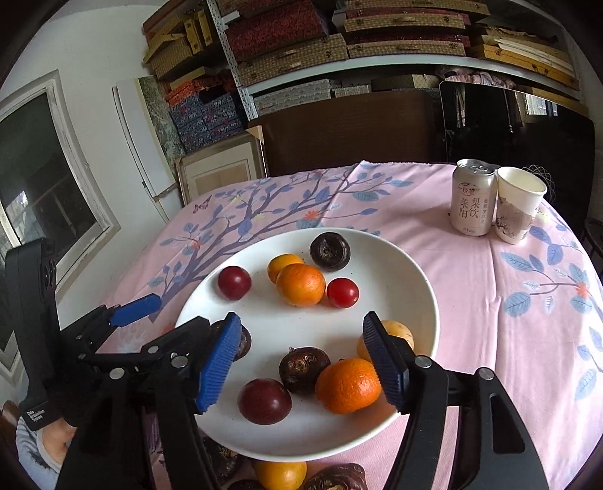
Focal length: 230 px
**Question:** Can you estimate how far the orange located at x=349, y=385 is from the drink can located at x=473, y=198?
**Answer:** About 25.0 centimetres, straight-line.

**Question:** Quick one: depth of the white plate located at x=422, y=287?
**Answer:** It's about 18.7 centimetres away.

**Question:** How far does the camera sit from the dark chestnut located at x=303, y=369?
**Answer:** 16.0 centimetres, roughly.

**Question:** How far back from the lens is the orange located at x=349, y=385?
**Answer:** It's 12.4 centimetres away.

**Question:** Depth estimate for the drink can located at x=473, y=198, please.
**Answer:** It's 21.8 centimetres away.

